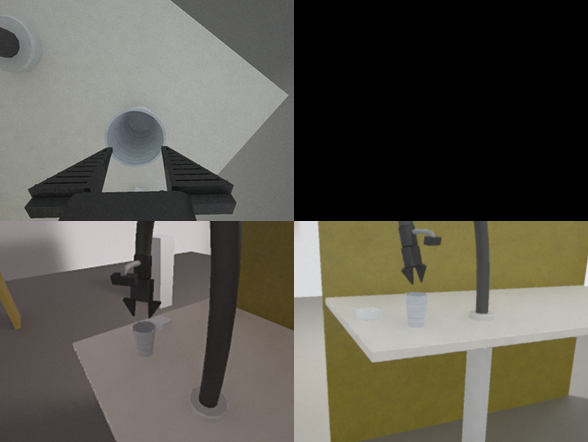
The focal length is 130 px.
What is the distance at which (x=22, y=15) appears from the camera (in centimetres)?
23.0

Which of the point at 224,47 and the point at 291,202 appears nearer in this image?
the point at 224,47

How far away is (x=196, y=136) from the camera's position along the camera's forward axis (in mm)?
261

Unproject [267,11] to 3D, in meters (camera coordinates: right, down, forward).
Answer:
(0.791, -0.650, 0.868)

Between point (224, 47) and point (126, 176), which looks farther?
point (126, 176)

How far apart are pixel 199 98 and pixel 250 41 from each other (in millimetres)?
997

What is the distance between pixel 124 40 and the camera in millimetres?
234

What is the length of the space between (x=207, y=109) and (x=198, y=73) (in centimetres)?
6.8

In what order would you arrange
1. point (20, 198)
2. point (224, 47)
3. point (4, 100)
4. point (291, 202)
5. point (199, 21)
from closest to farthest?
point (224, 47)
point (4, 100)
point (20, 198)
point (199, 21)
point (291, 202)

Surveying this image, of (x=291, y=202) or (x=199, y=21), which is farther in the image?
(x=291, y=202)

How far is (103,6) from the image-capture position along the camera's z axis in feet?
0.741

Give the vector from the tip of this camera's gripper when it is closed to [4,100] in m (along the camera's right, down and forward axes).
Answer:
(-0.267, -0.055, 0.133)

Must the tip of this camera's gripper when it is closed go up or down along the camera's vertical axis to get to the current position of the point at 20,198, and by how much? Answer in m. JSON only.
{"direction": "down", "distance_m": 0.159}

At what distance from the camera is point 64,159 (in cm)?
27.4

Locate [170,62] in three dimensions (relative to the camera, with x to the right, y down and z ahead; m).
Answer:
(0.043, -0.087, 0.239)

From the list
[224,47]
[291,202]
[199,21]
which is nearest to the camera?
[224,47]

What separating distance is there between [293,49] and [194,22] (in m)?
1.169

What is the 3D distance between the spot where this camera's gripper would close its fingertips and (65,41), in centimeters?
23.8

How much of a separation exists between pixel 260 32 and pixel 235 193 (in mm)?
1226

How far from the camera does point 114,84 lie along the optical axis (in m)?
0.247

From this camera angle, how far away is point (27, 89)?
25.1cm

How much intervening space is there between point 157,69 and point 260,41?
107.5 centimetres

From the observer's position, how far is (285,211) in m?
1.113

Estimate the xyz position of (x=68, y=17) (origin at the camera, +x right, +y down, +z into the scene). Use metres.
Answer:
(-0.136, -0.161, 0.230)

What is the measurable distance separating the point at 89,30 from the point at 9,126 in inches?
9.74

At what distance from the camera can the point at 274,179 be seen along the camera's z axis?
106.6 cm

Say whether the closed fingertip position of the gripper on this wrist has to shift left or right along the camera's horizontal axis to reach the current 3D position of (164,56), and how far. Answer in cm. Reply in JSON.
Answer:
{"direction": "right", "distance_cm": 4.1}
